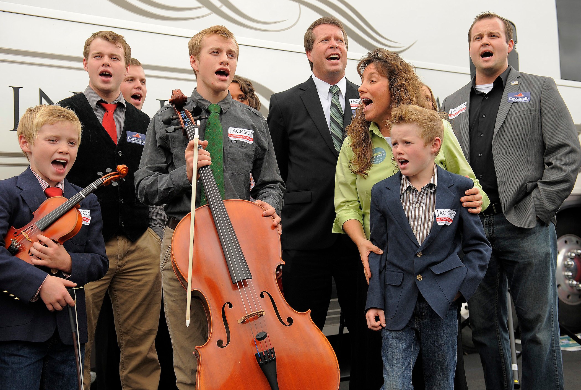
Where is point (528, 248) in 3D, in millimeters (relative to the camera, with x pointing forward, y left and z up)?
(2895, -1432, -322)

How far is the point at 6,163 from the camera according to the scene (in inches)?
120

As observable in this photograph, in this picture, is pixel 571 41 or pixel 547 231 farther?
pixel 571 41

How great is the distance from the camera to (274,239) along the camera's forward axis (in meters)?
2.31

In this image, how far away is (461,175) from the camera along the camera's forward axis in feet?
7.84

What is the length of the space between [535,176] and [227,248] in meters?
2.04

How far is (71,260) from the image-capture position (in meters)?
2.18

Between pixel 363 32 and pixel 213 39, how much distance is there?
2.38 m

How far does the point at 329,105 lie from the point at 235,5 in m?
1.37

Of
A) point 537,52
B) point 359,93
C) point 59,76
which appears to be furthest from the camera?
point 537,52

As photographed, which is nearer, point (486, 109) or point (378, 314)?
point (378, 314)

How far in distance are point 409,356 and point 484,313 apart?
1071 millimetres

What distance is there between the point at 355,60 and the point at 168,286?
292 cm

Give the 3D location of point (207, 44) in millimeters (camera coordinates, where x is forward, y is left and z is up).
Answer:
(2568, 442, 808)

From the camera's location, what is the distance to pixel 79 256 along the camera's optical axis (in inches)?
87.6

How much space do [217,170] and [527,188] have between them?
191 centimetres

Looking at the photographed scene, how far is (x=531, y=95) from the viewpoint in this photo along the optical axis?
10.1 feet

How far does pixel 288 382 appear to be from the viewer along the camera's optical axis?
6.27 ft

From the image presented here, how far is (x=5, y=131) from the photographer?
3.03 m

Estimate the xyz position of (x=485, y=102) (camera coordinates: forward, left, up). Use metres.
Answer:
(3.24, -1.32, 0.63)

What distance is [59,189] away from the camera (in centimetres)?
229

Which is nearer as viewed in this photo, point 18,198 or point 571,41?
point 18,198

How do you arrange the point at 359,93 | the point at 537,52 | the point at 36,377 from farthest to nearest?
the point at 537,52
the point at 359,93
the point at 36,377
